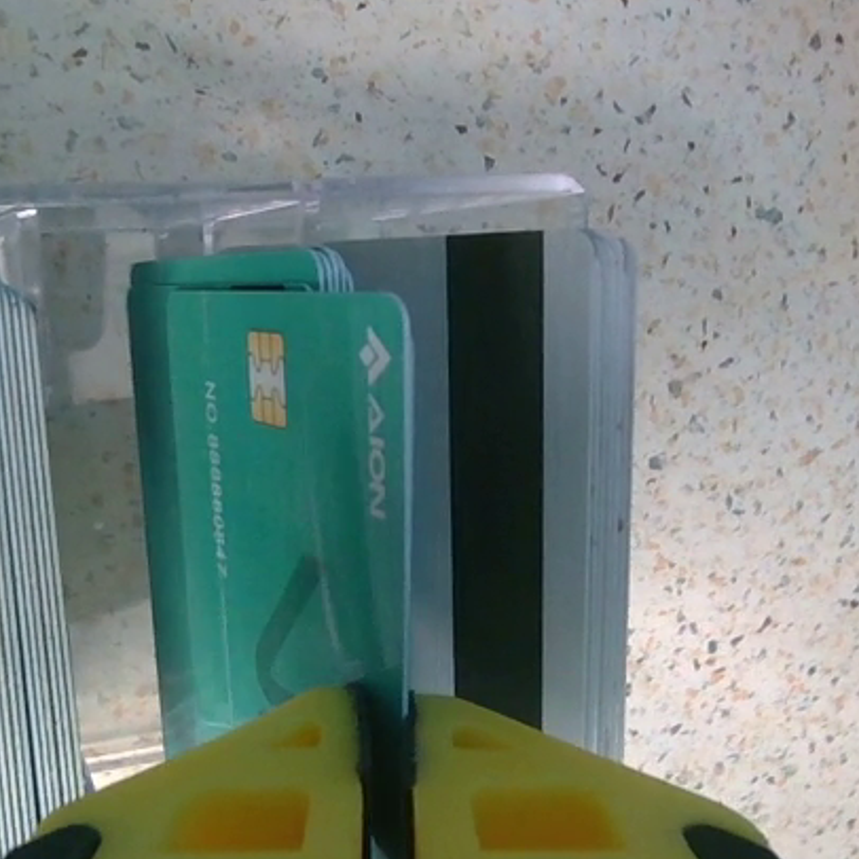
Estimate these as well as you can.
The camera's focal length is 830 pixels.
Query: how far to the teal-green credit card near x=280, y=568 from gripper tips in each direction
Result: Left by 1.2 centimeters / up by 1.7 centimeters / forward by 0.9 centimeters
